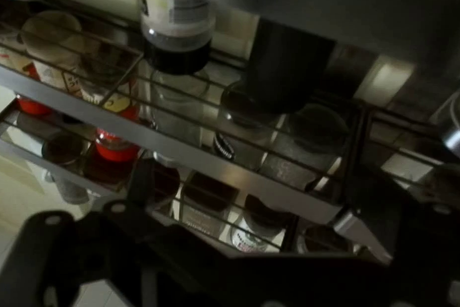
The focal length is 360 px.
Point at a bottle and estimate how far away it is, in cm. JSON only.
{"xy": [177, 13], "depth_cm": 19.2}
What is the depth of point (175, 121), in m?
0.24
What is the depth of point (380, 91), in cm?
23.4
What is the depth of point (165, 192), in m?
0.34
